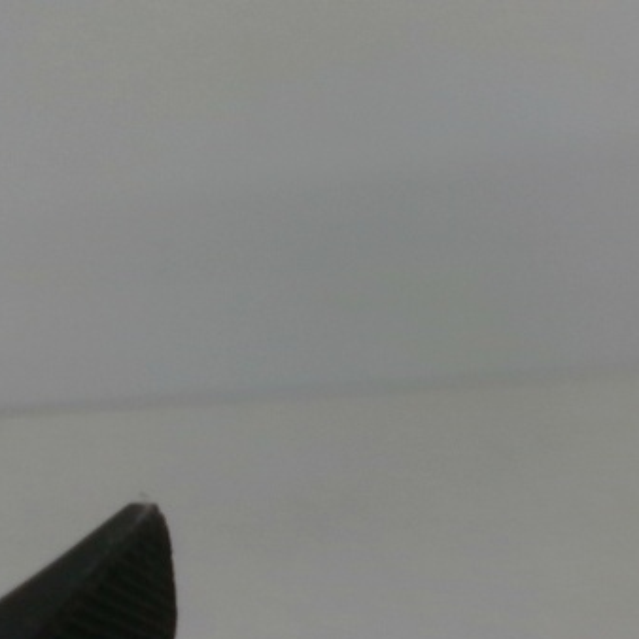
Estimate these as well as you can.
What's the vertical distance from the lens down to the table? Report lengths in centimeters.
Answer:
33.1
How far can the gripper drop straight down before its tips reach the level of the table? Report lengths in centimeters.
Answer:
24.6
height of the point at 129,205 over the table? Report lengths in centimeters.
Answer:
14.1
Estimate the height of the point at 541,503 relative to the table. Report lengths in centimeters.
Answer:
0.0
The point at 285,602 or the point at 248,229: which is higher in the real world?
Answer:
point at 248,229
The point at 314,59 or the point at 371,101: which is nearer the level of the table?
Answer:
point at 371,101
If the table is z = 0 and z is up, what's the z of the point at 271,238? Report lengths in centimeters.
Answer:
10.9
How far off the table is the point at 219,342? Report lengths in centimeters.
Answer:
2.5
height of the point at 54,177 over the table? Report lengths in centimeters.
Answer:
16.7
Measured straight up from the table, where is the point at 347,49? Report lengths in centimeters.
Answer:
23.5
